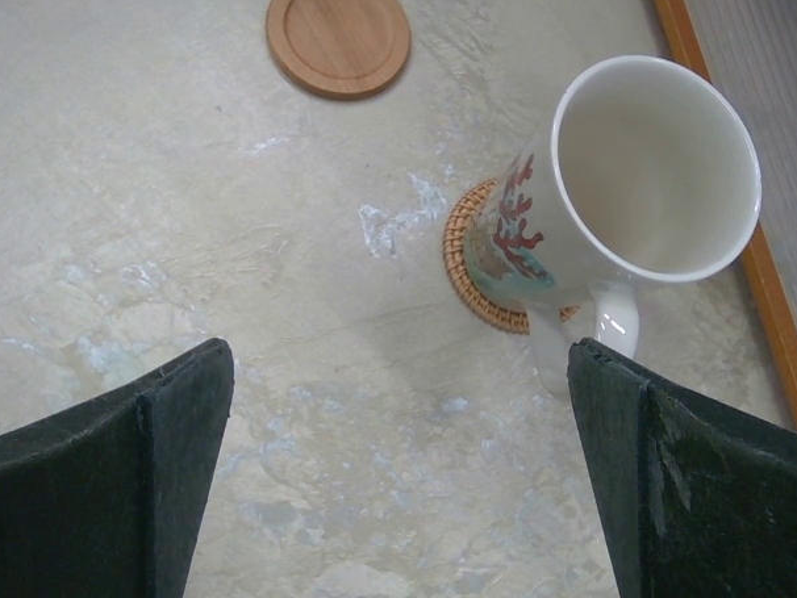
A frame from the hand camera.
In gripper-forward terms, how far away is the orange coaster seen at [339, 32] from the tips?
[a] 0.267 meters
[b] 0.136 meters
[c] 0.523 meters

a

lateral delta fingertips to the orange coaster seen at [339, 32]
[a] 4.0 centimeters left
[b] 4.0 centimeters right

a

